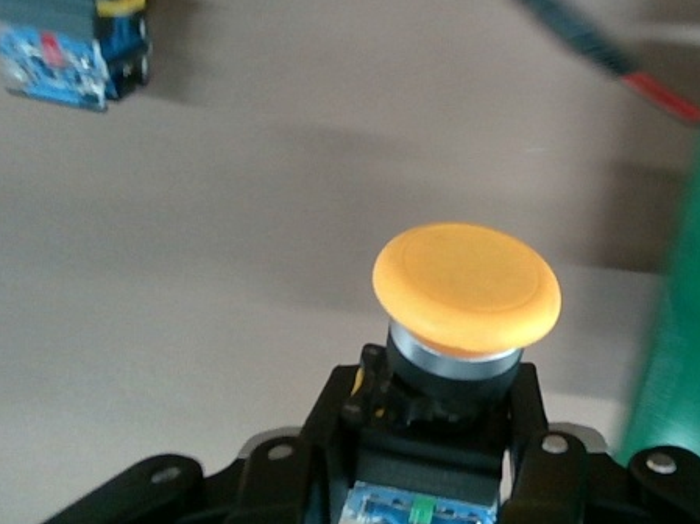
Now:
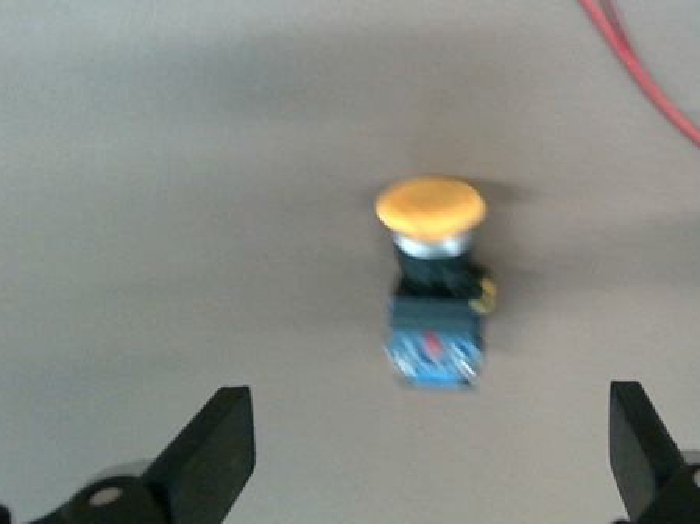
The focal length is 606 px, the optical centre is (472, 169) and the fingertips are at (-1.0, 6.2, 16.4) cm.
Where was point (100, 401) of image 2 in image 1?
out of view
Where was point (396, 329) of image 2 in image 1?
[4, 21]
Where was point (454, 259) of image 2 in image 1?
out of view
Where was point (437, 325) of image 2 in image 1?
[53, 21]
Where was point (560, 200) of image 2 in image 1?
out of view
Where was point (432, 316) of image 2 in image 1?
[48, 8]
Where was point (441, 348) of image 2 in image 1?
[61, 54]
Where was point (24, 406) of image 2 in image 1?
out of view
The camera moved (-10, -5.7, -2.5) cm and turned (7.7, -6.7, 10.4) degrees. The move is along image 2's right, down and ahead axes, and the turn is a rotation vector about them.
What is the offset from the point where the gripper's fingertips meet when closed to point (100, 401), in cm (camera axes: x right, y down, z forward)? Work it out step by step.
Same point in image 1: out of view, so can't triangulate
Depth by eye ≈ 29.2 cm
Right of the camera ≈ -18.1 cm
Down from the camera ≈ 11.3 cm
Offset = (right, down, depth) − fingertips = (-18.1, 11.3, 29.2) − (-1.0, 6.2, 16.4) = (-17.1, 5.1, 12.8) cm
Between the fingers? no
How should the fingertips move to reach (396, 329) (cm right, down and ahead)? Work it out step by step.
Same point in image 1: (4, 21)
Lens distortion: small
Corrected for the turn = (4, 21) rotated by (-7.7, 6.7, -10.4) degrees = (103, 185)
Shift in x = 103 − 396 = -293 px
Pixels from centre = 103 − 472 = -369 px
Depth = (focal length × move right − pixels from centre × move ahead) / shift = (606 × (-10) − (-369) × (-2.5)) / (-293) = (-6060 − 922.5) / (-293) = -6982.5 / (-293) = 23.8 cm
Right of the camera = (x − centre x) × depth / focal length = (396 − 472) × 23.8 / 606 = -3.0 cm
Down from the camera = (y − centre y) × depth / focal length = (329 − 169) × 23.8 / 606 = 6.3 cm
Offset = (right, down, depth) − fingertips = (-3.0, 6.3, 23.8) − (-1.0, 6.2, 16.4) = (-2.0, 0.1, 7.4) cm
Between the fingers? no
